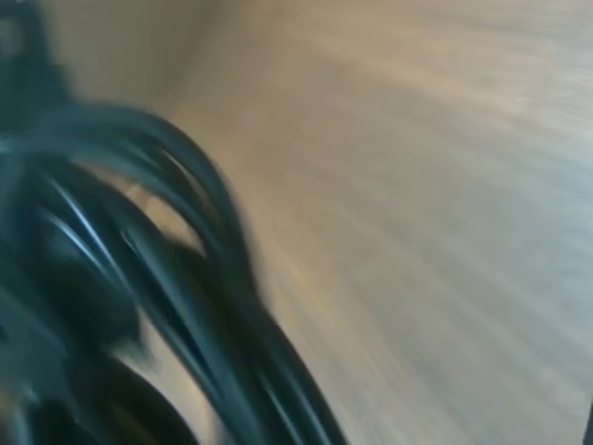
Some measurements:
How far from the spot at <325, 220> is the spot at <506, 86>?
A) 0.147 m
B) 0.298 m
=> A
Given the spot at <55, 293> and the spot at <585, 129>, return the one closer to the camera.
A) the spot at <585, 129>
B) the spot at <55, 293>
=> B
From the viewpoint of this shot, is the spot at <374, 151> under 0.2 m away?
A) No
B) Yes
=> A
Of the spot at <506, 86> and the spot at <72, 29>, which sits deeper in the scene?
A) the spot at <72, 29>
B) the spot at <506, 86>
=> A
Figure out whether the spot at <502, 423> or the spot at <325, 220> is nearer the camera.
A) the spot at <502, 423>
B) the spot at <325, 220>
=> A
